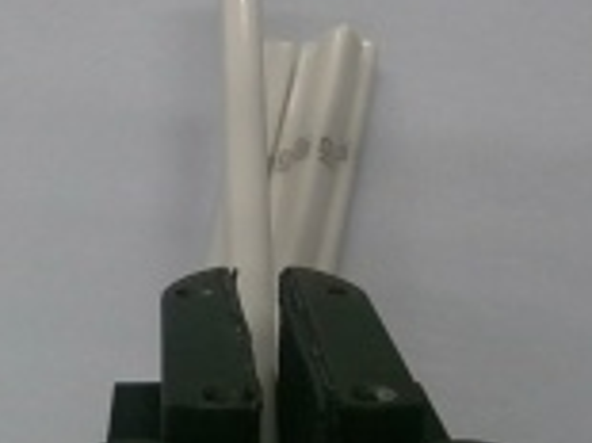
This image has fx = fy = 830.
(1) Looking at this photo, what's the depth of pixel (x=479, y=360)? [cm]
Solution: 14.2
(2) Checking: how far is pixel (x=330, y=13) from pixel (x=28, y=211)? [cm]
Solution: 7.9
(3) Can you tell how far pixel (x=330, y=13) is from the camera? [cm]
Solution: 18.8
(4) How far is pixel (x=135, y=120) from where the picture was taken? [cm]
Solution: 17.3
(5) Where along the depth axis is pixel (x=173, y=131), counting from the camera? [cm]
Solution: 17.1
